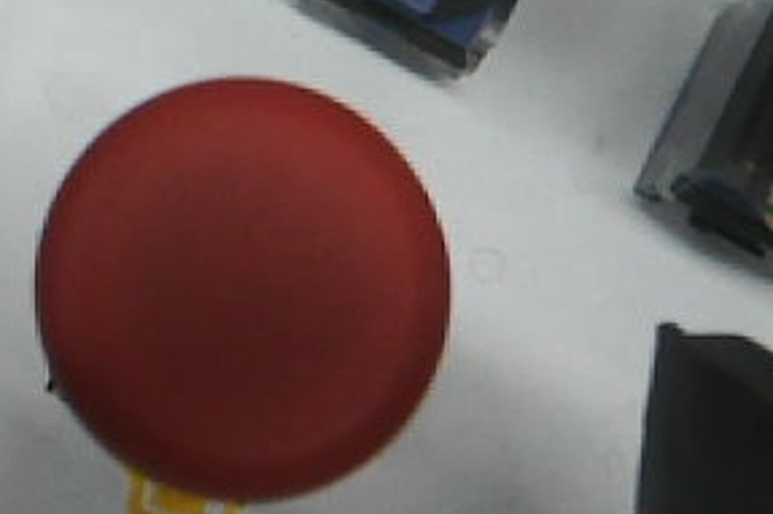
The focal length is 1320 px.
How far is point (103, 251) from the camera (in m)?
0.118
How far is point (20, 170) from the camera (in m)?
0.195
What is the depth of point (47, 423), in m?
0.188
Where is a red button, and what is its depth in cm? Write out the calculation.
Position in the image: (243, 262)
Edge pixels: (46, 223), (440, 354)
Apparent size = sqrt((440 - 46)^2 + (354 - 223)^2) = 415 px
Actual size: about 3.8 cm
Distance from the camera = focal length * actual size / apparent size = 1320 * 3.8 / 415 = 12.1 cm
